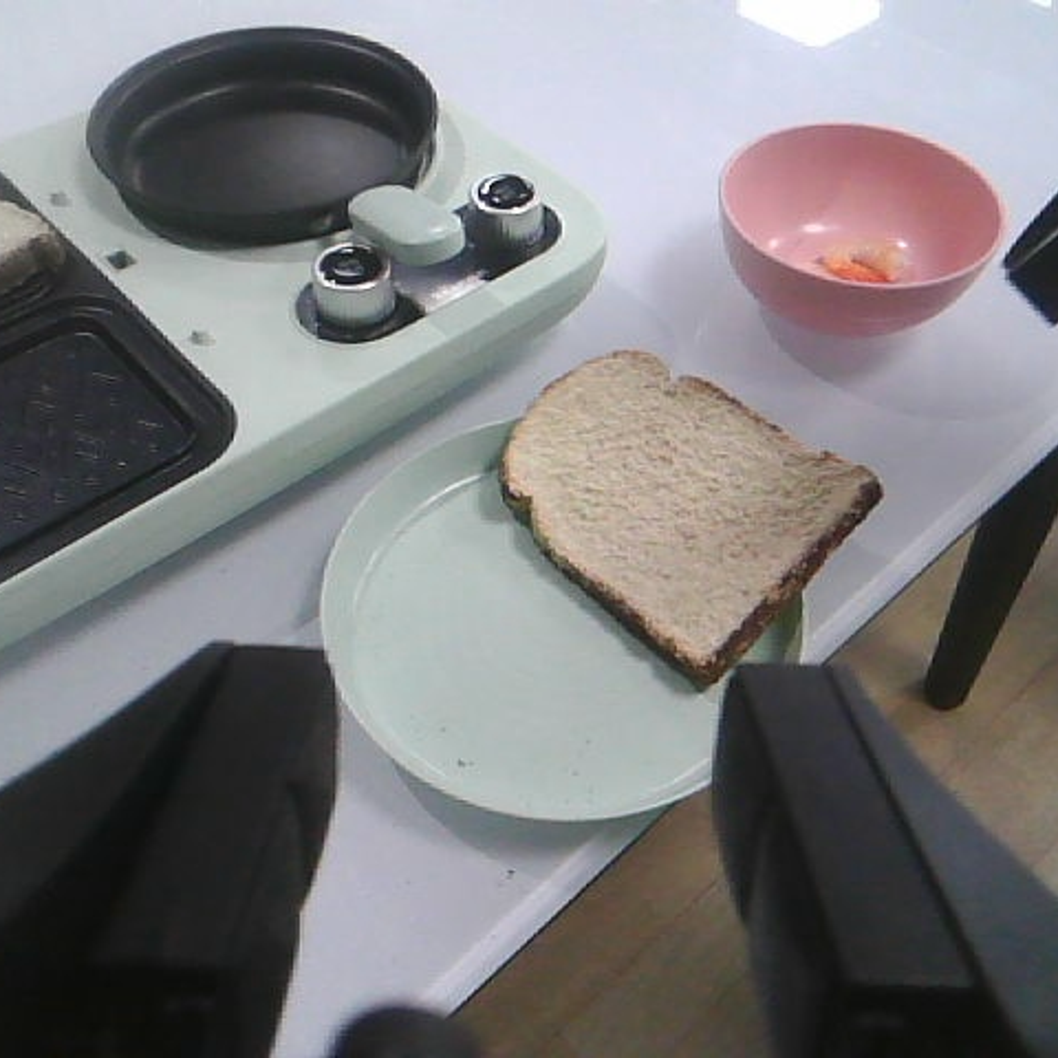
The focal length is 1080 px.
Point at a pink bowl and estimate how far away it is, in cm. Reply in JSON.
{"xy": [810, 192], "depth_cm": 58.0}
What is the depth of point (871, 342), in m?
0.54
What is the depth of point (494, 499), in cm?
47.0
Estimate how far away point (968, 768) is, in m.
1.25
